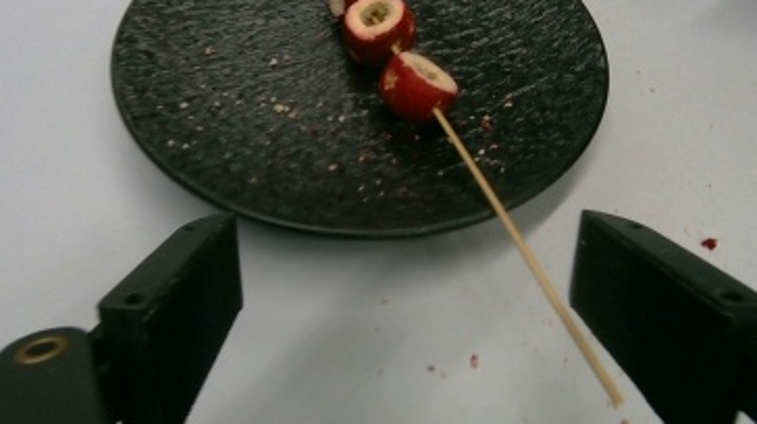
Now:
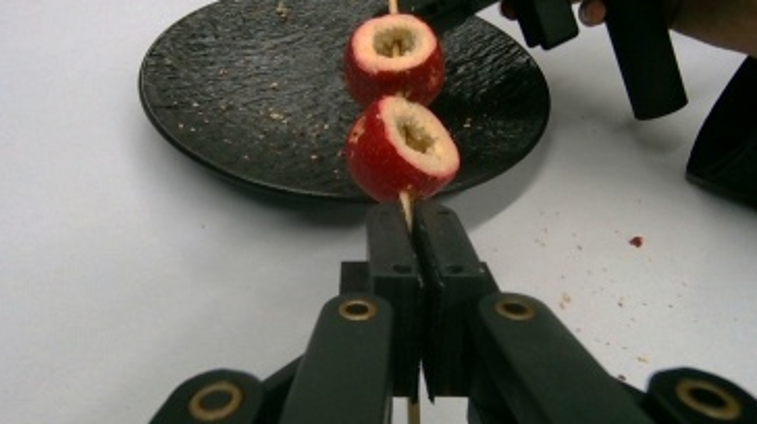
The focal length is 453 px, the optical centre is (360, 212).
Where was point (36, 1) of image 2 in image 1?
out of view
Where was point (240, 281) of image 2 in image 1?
[263, 334]
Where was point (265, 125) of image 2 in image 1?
[269, 124]
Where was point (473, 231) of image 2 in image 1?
[521, 243]
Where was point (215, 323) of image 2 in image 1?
[242, 391]
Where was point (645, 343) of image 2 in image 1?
hidden
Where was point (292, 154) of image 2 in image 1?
[306, 166]
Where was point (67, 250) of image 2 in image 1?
[62, 308]
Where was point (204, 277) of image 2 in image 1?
hidden
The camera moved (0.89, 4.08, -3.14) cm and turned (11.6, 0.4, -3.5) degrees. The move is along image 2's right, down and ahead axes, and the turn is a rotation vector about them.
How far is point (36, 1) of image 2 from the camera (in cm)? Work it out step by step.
In image 1: out of view, so can't triangulate
Depth by eye ≈ 31.1 cm
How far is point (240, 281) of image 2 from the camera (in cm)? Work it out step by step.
In image 1: (263, 334)
Lens distortion: small
Corrected for the turn = (263, 334) rotated by (-11.6, -0.4, 3.5) degrees = (241, 433)
Disparity in y = 433 - 281 = 152 px
Pixels from centre = 433 - 212 = 221 px
Depth = (focal length * move down - pixels from centre * move ahead) / disparity = (453 * 4.08 - 221 * (-3.14)) / 152 = (1848.24 - (-693.94)) / 152 = 2542.18 / 152 = 16.7 cm
